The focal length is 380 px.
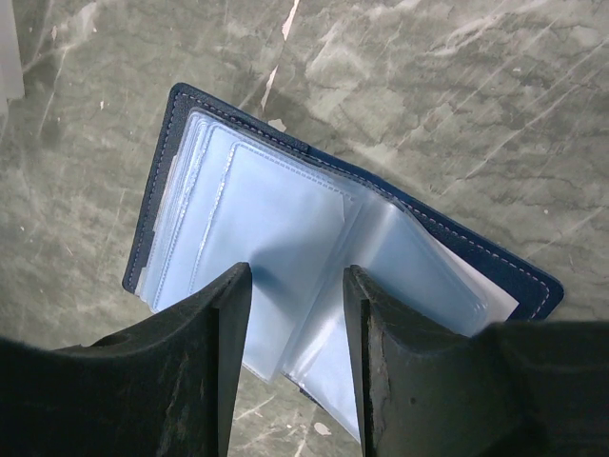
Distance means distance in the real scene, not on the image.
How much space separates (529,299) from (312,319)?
0.079 m

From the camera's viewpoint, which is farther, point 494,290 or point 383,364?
point 494,290

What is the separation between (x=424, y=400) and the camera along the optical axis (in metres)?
0.055

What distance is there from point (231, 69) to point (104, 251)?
0.442 feet

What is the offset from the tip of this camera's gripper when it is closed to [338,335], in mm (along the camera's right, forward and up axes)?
(14, 1, -27)

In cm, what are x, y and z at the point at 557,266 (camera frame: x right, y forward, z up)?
(8.2, 12.3, -1.3)

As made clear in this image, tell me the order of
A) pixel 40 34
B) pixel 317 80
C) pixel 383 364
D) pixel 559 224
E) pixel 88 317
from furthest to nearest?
1. pixel 88 317
2. pixel 40 34
3. pixel 317 80
4. pixel 559 224
5. pixel 383 364

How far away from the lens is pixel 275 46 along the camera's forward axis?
0.148 m

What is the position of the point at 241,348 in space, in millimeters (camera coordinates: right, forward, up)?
(-27, 144, -47)

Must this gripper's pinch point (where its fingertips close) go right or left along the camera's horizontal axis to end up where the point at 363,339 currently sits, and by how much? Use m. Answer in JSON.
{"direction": "right", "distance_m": 0.018}

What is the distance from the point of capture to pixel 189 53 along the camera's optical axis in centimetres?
16.6

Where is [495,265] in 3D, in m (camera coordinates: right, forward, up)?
(0.063, 0.127, -0.013)

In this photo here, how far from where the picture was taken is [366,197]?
13.3 centimetres

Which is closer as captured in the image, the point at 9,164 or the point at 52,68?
the point at 52,68

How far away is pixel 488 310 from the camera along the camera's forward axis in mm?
128

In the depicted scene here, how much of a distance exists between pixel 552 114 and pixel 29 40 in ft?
0.856

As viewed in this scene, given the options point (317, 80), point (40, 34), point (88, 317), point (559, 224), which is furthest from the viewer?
point (88, 317)

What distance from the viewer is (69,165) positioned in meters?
0.216

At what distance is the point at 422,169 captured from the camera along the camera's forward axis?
135 mm

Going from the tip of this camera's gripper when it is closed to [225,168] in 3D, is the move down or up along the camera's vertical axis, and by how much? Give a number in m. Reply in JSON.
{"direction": "up", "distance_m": 0.039}

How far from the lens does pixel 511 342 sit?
3.5cm

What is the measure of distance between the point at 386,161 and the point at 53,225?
215mm

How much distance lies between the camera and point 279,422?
0.189 meters

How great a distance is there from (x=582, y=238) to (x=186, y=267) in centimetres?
14.9

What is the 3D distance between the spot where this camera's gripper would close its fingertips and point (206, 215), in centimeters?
4.4

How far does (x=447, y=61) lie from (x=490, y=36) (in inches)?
0.55
